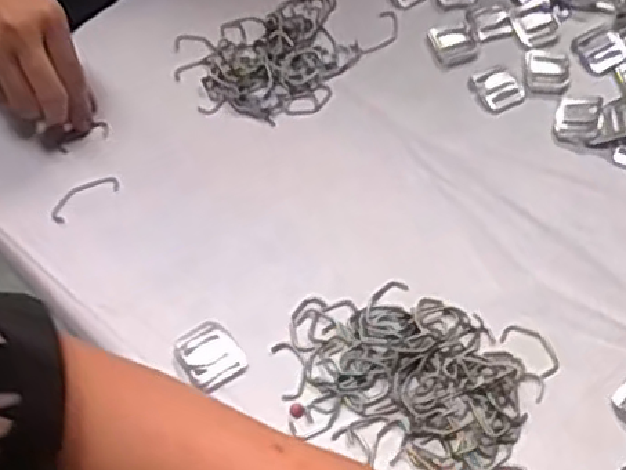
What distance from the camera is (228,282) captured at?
0.52 m

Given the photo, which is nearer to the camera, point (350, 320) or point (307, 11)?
point (350, 320)

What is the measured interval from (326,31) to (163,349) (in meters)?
0.27

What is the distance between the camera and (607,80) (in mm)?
563

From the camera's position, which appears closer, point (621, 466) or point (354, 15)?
point (621, 466)

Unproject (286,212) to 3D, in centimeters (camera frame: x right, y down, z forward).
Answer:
(-1.6, -1.5, 54.4)

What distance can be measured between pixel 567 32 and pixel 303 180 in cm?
21.9

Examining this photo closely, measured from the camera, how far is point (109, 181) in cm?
57.4

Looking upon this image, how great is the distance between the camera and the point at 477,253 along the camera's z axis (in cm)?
50.7

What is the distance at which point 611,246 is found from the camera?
494 mm

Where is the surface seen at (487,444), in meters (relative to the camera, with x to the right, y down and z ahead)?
(0.093, 0.112, 0.441)

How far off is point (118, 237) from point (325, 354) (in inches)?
6.35

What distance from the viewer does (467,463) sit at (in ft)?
1.44

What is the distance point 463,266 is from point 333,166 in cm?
11.2

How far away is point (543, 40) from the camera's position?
588 mm

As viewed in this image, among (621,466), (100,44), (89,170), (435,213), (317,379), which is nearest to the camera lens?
(621,466)

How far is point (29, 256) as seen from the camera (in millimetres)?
548

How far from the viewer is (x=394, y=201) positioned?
1.749 feet

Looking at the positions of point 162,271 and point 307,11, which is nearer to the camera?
point 162,271

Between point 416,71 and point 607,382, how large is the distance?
0.26 metres

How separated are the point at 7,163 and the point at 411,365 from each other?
1.042ft

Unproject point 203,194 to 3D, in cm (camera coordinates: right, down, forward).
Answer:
(-7.0, -2.7, 56.3)

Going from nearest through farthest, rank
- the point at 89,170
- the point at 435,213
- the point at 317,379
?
1. the point at 317,379
2. the point at 435,213
3. the point at 89,170
